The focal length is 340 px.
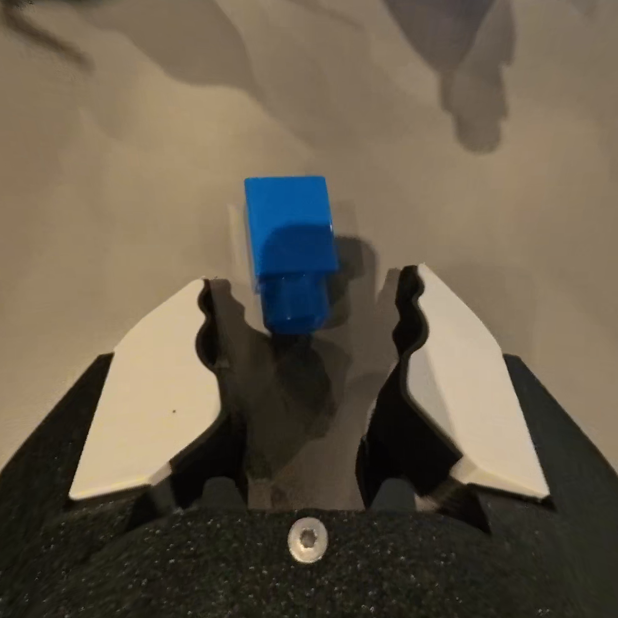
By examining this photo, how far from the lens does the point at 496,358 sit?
0.09 m

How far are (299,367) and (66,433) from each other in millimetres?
92

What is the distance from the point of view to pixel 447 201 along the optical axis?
0.18 meters

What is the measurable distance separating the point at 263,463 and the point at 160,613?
0.326ft

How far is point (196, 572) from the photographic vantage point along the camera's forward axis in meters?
0.04

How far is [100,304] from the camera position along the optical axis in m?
0.14

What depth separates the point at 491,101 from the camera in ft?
0.64

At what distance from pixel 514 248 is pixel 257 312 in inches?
5.59

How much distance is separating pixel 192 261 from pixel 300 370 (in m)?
0.07

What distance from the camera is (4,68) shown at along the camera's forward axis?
0.470 feet

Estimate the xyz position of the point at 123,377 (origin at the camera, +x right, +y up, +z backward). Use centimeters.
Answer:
(-4.4, -1.6, -8.0)

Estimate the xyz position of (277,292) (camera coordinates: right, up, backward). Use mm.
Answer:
(-11, 6, -123)

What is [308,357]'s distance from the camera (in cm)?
14.9

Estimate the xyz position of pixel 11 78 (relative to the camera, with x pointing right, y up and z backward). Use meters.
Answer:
(-0.127, 0.099, -0.143)

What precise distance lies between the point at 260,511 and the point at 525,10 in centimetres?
32.5

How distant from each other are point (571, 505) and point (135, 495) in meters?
0.07

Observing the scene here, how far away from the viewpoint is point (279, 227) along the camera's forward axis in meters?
0.12

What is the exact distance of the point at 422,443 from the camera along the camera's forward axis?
0.07m
